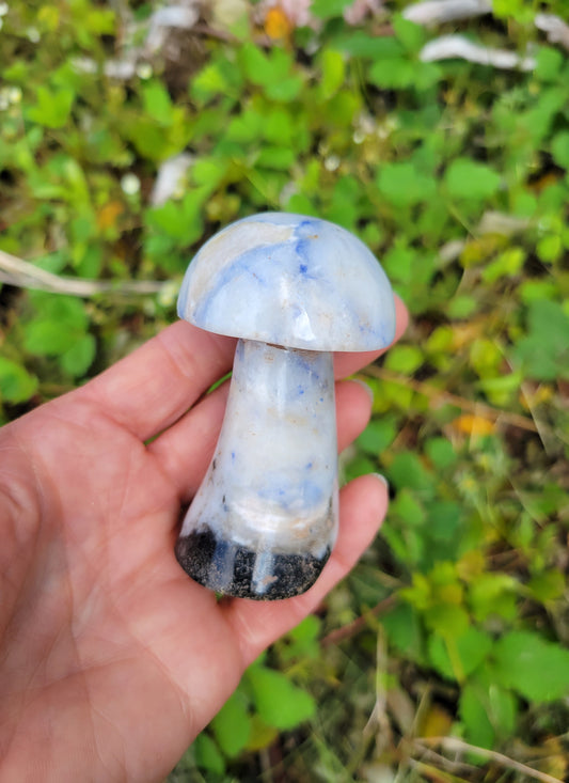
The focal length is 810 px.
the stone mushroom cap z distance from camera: 16 cm
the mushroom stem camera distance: 19 cm
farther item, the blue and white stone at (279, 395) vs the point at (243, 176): the point at (243, 176)
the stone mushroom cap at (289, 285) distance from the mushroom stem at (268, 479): 5 cm
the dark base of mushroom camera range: 19 cm
